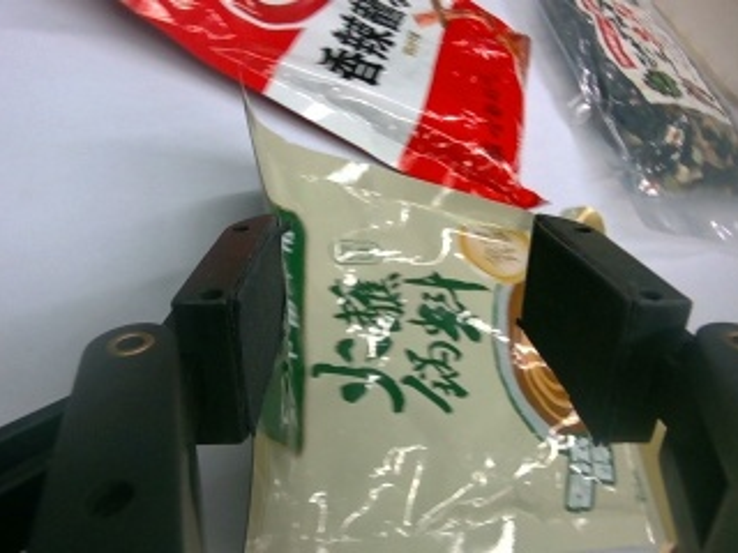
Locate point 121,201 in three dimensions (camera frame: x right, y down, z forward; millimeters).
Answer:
(-73, -22, 148)

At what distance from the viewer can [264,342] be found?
95 mm

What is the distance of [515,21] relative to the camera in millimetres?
317

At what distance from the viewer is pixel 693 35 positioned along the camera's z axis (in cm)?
43.2

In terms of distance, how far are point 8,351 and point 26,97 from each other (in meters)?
0.08

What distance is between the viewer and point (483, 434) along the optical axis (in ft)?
0.50

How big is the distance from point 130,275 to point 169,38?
0.10 metres

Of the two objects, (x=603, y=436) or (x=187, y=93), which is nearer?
(x=603, y=436)

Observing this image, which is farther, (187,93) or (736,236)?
(736,236)

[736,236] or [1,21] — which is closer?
[1,21]

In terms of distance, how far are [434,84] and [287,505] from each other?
178mm

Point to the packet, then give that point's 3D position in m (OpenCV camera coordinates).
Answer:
[411, 381], at (0.013, 0.032, 0.153)

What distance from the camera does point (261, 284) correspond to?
3.76 inches

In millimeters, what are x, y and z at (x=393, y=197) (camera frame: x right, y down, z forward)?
(9, -29, 183)

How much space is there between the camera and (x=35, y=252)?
0.13 m

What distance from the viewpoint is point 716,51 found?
16.58 inches

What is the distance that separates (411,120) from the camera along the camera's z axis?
203mm

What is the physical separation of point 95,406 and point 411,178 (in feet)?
0.49
